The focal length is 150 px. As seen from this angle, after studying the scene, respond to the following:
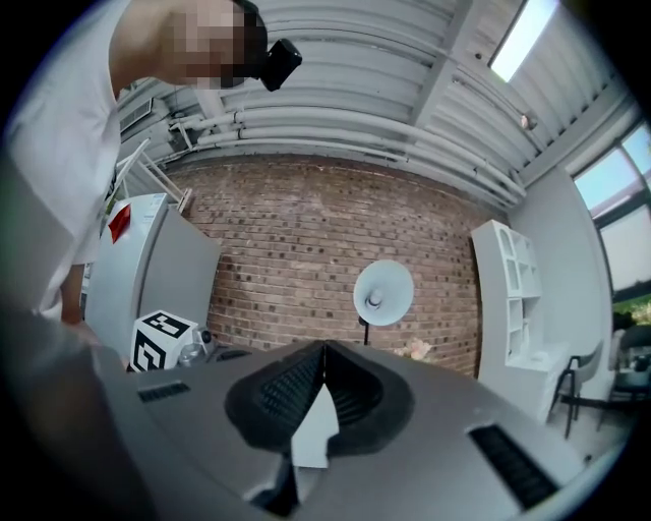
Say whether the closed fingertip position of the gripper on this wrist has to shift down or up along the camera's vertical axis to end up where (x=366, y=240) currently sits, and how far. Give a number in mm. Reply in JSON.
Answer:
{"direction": "up", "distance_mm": 203}

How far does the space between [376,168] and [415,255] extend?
927mm

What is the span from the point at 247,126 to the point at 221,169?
0.486 metres

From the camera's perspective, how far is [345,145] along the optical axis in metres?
1.160

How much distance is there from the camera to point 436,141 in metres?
0.971

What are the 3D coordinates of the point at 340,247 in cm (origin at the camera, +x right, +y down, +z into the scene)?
(9.2, -9.3, 106.2)

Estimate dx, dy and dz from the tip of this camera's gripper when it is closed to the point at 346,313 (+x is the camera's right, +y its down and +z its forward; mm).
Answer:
(129, 282, 834)

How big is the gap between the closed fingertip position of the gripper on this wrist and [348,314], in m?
0.893

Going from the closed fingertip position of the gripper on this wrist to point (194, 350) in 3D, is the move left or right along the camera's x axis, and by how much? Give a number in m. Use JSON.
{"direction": "left", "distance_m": 0.176}

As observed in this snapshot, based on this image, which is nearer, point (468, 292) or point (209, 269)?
point (209, 269)

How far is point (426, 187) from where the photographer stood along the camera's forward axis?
4.394ft

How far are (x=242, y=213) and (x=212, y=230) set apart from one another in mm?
280

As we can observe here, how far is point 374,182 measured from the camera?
1.274 metres

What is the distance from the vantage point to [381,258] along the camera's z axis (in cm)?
106.6

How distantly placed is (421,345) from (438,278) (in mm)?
727

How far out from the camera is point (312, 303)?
94.2cm

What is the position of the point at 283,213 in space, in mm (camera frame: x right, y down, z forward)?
(-329, -361, 1104)

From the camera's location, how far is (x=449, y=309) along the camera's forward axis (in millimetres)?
997

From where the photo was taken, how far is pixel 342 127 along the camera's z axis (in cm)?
112.2

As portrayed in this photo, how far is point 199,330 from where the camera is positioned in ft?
0.546

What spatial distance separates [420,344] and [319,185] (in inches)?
50.26

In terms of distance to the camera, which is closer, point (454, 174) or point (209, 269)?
point (209, 269)

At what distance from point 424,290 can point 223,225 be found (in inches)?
63.40

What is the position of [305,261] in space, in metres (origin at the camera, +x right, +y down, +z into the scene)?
(-0.142, -0.001, 1.016)

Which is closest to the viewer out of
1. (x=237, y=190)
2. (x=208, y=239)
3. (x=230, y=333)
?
(x=208, y=239)

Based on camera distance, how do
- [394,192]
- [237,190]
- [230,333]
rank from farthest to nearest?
1. [394,192]
2. [237,190]
3. [230,333]
